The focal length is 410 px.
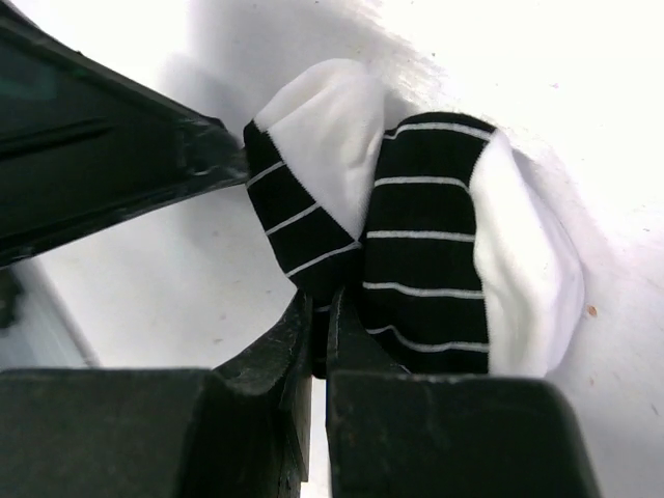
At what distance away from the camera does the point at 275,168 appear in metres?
0.133

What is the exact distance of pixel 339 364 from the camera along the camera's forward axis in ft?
0.264

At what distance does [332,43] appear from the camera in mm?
159

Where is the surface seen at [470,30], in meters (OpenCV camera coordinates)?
(0.042, -0.070, 0.131)

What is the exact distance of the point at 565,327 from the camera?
0.367ft

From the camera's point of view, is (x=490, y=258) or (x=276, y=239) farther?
(x=276, y=239)

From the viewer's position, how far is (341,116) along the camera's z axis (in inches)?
5.21

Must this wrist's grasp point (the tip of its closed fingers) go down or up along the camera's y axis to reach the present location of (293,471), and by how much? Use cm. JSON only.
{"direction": "down", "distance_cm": 2.0}

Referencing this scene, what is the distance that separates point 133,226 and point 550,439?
0.259 m

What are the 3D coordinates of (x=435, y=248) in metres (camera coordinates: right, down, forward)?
(0.030, 0.000, 0.127)

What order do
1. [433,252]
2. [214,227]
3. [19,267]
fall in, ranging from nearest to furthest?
[433,252], [214,227], [19,267]

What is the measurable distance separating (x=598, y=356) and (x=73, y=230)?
149 mm

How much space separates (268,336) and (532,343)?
0.072 meters

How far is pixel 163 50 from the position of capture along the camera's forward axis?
216 mm

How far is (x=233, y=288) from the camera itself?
20.2cm

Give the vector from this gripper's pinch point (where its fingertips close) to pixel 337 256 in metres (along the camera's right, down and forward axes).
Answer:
(0.004, -0.015, -0.013)

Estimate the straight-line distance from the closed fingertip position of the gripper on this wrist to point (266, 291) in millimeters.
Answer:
50

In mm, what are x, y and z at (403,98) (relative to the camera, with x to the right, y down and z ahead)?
(22, -53, 145)

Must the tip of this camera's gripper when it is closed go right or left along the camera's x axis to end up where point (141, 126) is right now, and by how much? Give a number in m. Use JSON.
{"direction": "left", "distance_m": 0.046}

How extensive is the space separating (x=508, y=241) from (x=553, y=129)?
3.8 cm

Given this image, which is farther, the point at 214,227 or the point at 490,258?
the point at 214,227

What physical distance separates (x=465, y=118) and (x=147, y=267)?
200 millimetres

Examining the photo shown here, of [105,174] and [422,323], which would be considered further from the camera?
[422,323]

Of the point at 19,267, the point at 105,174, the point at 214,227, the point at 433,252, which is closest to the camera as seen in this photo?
the point at 105,174

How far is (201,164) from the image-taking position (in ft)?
0.369

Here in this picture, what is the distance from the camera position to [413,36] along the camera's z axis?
14.1 cm
